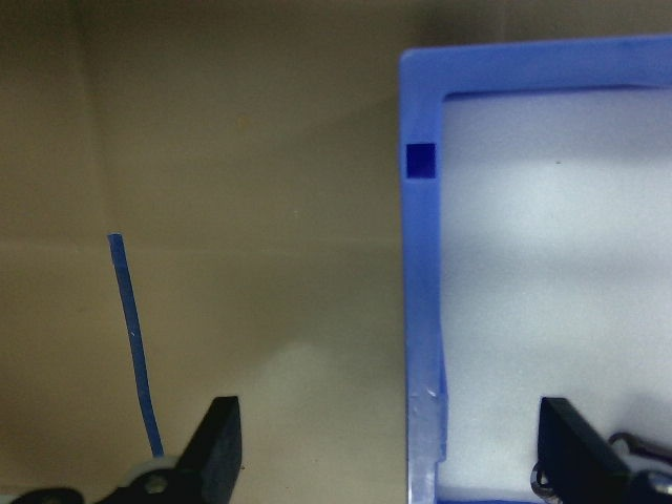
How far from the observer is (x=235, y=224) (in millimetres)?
302

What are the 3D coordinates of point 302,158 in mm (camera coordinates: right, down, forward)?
(-22, -55, 283)

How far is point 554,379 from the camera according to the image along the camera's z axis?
0.293 metres

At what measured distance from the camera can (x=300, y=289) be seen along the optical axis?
1.021ft

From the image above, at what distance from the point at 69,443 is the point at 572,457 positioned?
0.396 metres

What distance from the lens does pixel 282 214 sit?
296 millimetres

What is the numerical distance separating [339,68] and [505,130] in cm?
9.5

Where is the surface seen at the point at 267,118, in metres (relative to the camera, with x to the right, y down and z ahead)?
(-0.042, -0.077, 0.278)

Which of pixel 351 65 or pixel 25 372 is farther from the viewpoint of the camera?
pixel 25 372

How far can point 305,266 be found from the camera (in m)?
0.305

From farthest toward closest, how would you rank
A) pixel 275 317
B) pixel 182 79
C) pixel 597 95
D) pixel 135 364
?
pixel 135 364, pixel 275 317, pixel 182 79, pixel 597 95

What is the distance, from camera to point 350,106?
0.269 m

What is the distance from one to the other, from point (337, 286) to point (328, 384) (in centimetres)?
7.5

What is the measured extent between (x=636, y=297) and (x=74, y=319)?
0.361 m

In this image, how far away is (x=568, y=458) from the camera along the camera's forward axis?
0.396ft

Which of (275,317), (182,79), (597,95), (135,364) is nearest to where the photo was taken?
(597,95)

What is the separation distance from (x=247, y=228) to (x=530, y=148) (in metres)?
0.170

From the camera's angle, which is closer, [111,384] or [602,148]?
[602,148]

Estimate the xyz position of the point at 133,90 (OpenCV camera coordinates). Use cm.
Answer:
(-12.0, -9.4, 28.3)

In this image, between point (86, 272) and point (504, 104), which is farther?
point (86, 272)

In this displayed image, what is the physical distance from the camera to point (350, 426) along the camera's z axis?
34.3cm

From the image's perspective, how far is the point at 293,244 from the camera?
0.989 ft

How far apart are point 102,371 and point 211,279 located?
0.121m
